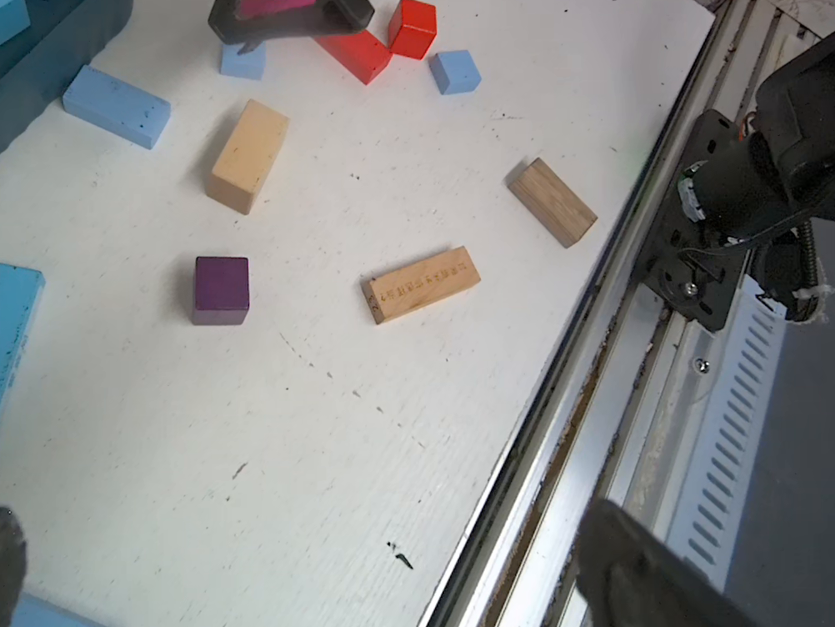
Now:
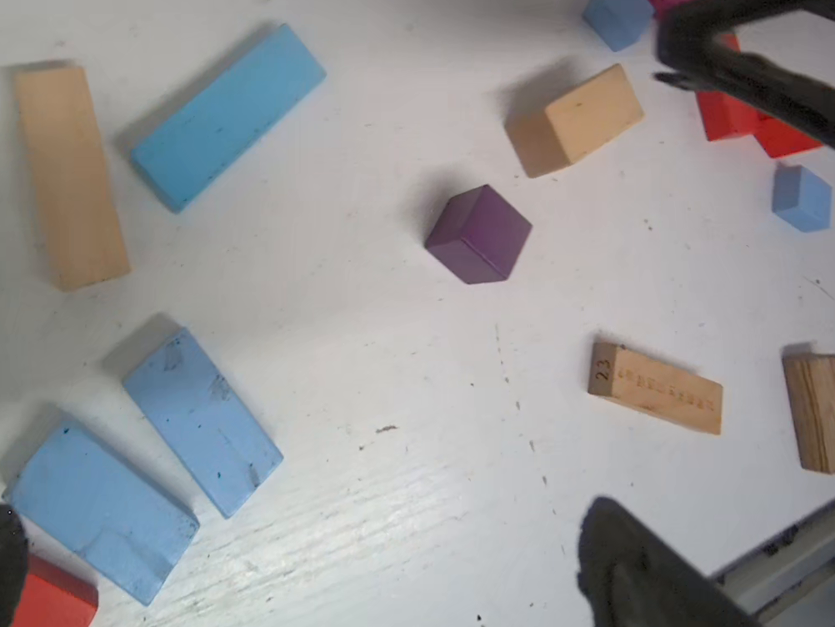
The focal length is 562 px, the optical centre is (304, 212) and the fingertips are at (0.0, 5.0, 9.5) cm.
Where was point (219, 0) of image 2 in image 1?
out of view
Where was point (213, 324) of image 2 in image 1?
[61, 507]
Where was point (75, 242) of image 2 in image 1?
out of view
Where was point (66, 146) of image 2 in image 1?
out of view
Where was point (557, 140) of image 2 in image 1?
[234, 185]
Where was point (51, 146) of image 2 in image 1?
out of view
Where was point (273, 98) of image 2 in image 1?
[10, 319]
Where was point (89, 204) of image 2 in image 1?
out of view
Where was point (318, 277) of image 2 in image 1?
[125, 408]
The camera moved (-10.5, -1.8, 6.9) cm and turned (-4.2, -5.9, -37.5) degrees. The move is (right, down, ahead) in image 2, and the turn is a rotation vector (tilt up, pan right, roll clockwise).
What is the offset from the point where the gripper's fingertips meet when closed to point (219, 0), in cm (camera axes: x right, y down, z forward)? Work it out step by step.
Match in image 1: out of view, so can't triangulate
Depth by eye ~ 24.9 cm
Right of the camera ~ -3.8 cm
Down from the camera ~ -8.8 cm
From the fingertips = (right, down, depth) - fingertips = (-3.8, -8.8, 24.9) - (0.0, 5.0, 9.5) = (-3.8, -13.8, 15.4) cm
Between the fingers? no
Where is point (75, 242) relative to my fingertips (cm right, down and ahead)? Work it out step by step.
Match in image 1: out of view, so can't triangulate
Depth by eye ~ 20.0 cm
Right of the camera = (x - centre x) * depth / focal length = (75 - 304) * 20.0 / 562 = -8.1 cm
Down from the camera = (y - centre y) * depth / focal length = (242 - 212) * 20.0 / 562 = 1.1 cm
From the fingertips = (right, down, depth) - fingertips = (-8.1, 1.1, 20.0) - (0.0, 5.0, 9.5) = (-8.1, -3.9, 10.5) cm
Between the fingers? no
